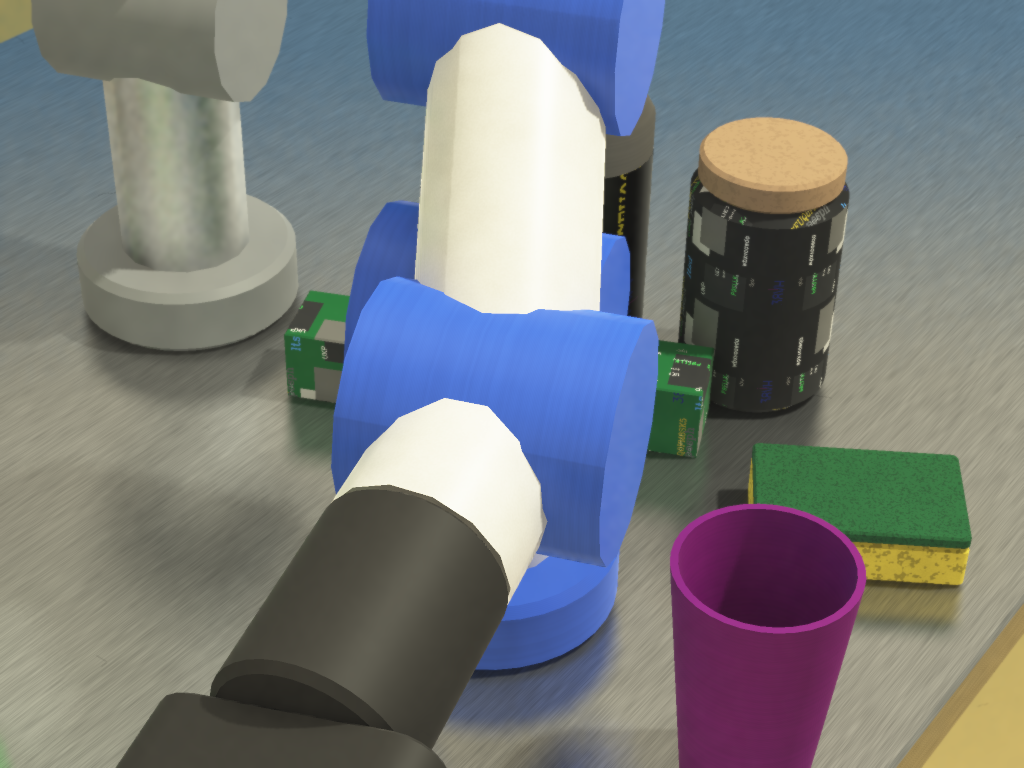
estimated depth of the surface at (701, 172):
90.6 centimeters.
range to the jar near (764, 259):
89.8 centimeters.
the sponge near (875, 505) camera distance:
85.6 centimeters.
